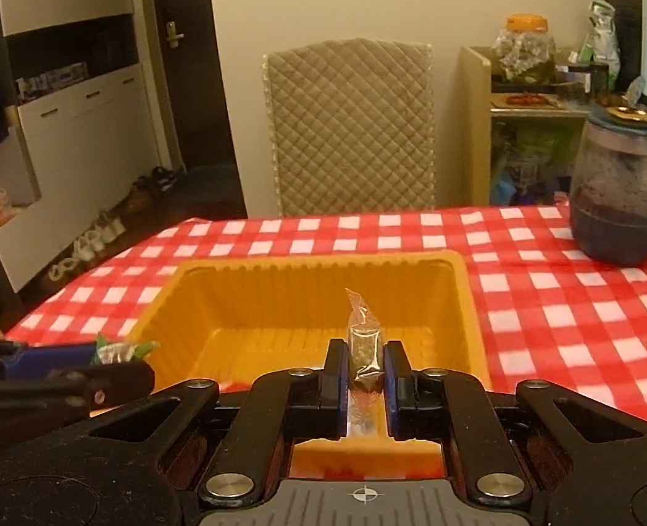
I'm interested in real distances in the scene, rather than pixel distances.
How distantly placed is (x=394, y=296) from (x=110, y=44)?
303.8 cm

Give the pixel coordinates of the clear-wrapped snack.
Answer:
(364,345)

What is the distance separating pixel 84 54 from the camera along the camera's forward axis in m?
2.43

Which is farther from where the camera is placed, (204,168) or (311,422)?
(204,168)

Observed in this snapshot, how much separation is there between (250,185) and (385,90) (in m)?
0.62

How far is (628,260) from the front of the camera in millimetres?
436

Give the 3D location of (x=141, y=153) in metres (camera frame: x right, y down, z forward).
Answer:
(-1.261, -0.732, 2.945)

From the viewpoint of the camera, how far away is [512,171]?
1214 mm

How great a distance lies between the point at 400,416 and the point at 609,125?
1.486ft

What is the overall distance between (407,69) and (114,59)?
7.990ft

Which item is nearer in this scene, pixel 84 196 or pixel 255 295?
pixel 255 295

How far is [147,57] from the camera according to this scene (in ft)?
9.22

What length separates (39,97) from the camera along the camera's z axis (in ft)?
6.52

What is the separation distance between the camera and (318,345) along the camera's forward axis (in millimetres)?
422

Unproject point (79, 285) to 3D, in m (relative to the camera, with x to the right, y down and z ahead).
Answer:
(-0.332, 0.034, 0.566)

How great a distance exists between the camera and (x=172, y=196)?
9.667ft

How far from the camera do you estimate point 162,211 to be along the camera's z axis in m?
2.79

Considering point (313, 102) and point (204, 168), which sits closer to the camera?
point (313, 102)
